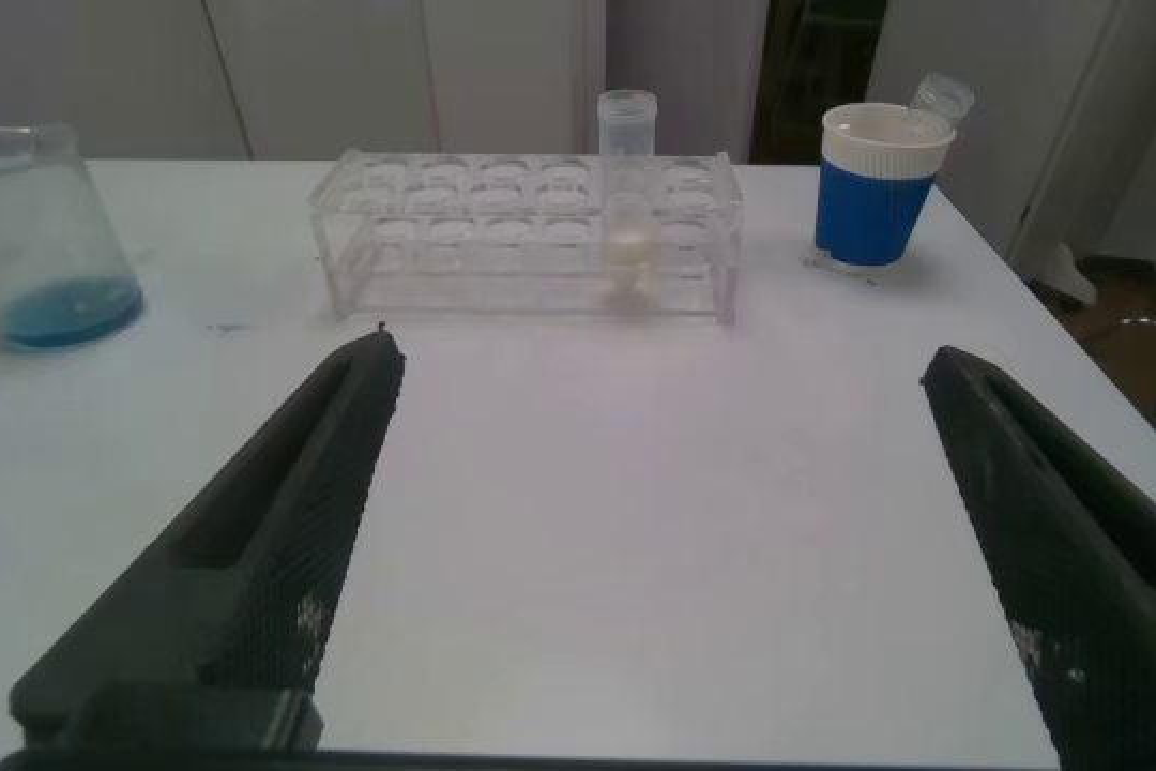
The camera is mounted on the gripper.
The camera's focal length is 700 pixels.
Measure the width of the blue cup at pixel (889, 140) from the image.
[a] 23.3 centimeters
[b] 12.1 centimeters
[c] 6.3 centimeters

c

